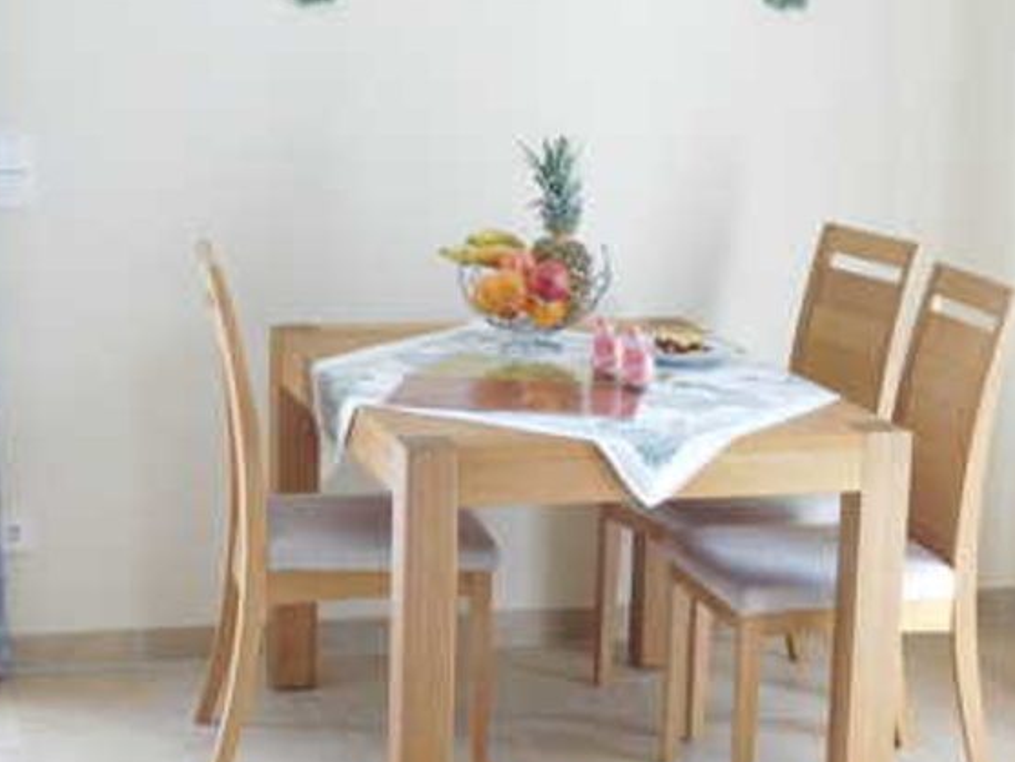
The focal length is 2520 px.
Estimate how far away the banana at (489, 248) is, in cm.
516.0
